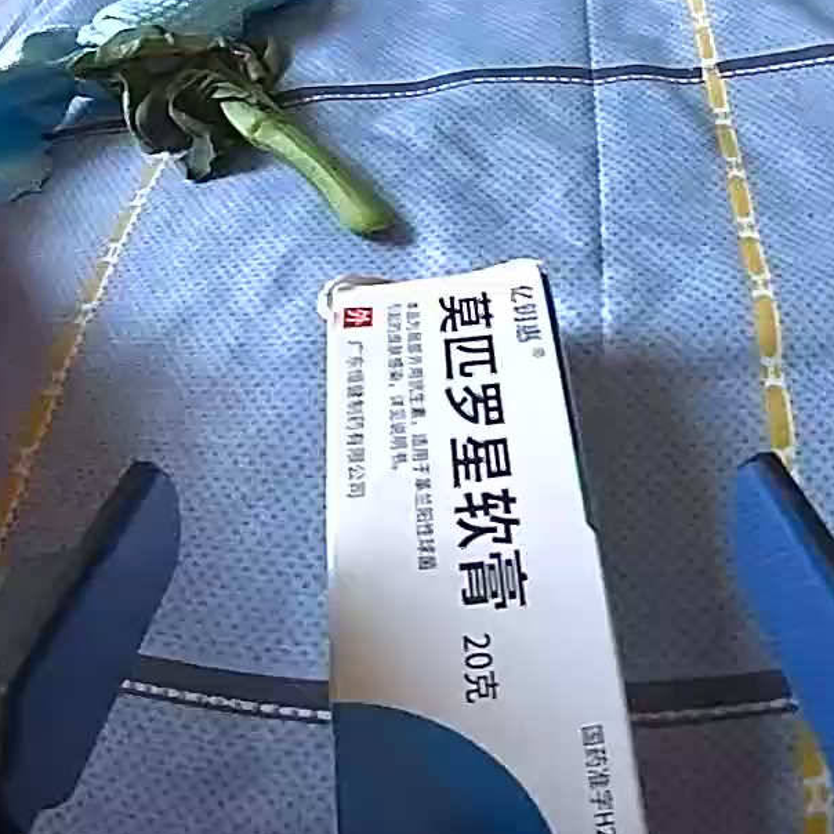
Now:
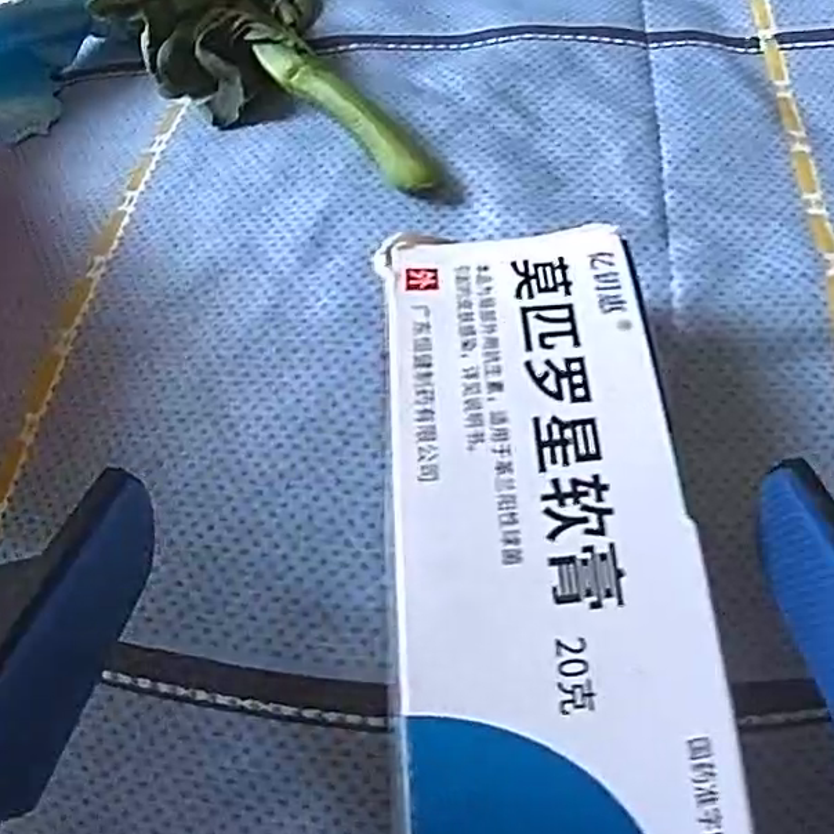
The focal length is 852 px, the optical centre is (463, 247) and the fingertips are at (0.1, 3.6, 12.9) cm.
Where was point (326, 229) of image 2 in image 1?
[287, 273]
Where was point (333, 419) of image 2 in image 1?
[290, 445]
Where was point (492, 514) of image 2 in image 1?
[411, 526]
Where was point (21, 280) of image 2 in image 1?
[15, 329]
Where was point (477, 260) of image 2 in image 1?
[407, 297]
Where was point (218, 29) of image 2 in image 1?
[189, 89]
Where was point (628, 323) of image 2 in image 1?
[543, 351]
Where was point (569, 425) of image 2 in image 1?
[483, 445]
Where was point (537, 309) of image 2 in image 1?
[460, 341]
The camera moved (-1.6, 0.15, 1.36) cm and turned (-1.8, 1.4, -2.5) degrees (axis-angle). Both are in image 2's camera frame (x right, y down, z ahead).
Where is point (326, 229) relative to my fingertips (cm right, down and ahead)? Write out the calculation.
Same point in image 1: (287, 273)
Lens distortion: small
Corrected for the turn = (287, 273) rotated by (1.8, -1.4, 2.5) degrees = (265, 238)
Parallax in x = 265 − 326 = -61 px
Pixels from centre = 265 − 463 = -198 px
Depth = (focal length × move right − pixels from centre × move ahead) / parallax = (852 × (-1.6) − (-198) × 1.36) / (-61) = (-1363.2 − (-269.28)) / (-61) = -1093.92 / (-61) = 17.9 cm
Right of the camera = (x − centre x) × depth / focal length = (326 − 463) × 17.9 / 852 = -2.9 cm
Down from the camera = (y − centre y) × depth / focal length = (229 − 247) × 17.9 / 852 = -0.4 cm
Offset = (right, down, depth) − fingertips = (-2.9, -0.4, 17.9) − (0.1, 3.6, 12.9) = (-3.0, -4.0, 5.0) cm
Would the fingertips close on that exact spot? no
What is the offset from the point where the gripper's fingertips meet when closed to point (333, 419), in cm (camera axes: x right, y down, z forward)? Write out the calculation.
Same point in image 1: (290, 445)
Lens distortion: small
Corrected for the turn = (290, 445) rotated by (1.8, -1.4, 2.5) degrees = (262, 410)
Parallax in x = 262 − 333 = -71 px
Pixels from centre = 262 − 463 = -201 px
Depth = (focal length × move right − pixels from centre × move ahead) / parallax = (852 × (-1.6) − (-201) × 1.36) / (-71) = (-1363.2 − (-273.36)) / (-71) = -1089.84 / (-71) = 15.3 cm
Right of the camera = (x − centre x) × depth / focal length = (333 − 463) × 15.3 / 852 = -2.3 cm
Down from the camera = (y − centre y) × depth / focal length = (419 − 247) × 15.3 / 852 = 3.1 cm
Offset = (right, down, depth) − fingertips = (-2.3, 3.1, 15.3) − (0.1, 3.6, 12.9) = (-2.4, -0.5, 2.4) cm
Would the fingertips close on that exact spot? no
